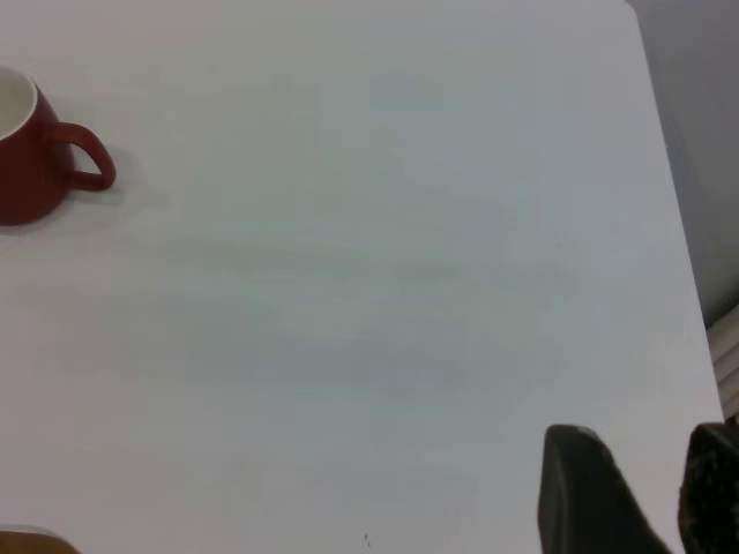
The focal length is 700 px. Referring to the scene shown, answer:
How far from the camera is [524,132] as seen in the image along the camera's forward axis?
62.7 centimetres

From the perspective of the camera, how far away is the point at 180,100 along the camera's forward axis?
1.973ft

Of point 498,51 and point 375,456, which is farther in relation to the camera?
point 498,51

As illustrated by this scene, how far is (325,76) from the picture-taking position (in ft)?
2.080

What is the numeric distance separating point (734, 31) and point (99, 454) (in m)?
0.686

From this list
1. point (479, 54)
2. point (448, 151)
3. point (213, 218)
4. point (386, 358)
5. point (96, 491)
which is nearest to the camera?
point (96, 491)

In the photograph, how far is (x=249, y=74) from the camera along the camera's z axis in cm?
62.5

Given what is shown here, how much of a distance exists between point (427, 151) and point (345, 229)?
0.110m

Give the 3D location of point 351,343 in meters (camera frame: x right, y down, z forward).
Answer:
(-0.008, 0.044, 0.509)

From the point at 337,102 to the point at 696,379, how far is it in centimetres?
36.8

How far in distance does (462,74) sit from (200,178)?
0.863 ft

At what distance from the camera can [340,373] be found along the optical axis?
1.627 feet

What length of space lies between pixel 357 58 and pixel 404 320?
0.884 ft

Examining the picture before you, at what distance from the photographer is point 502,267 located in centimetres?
55.4

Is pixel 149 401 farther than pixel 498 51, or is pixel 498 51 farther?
pixel 498 51

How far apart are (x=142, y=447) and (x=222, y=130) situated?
27.1 cm

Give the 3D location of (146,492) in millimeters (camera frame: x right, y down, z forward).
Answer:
(-136, 131, 444)

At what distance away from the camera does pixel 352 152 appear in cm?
59.5

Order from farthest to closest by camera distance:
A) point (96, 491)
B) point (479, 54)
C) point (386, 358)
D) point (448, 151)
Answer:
point (479, 54) > point (448, 151) > point (386, 358) > point (96, 491)

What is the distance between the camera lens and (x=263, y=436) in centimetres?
46.8

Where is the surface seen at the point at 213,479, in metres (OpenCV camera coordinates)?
(-0.096, 0.126, 0.451)

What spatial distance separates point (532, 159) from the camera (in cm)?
61.2

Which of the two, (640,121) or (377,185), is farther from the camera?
(640,121)
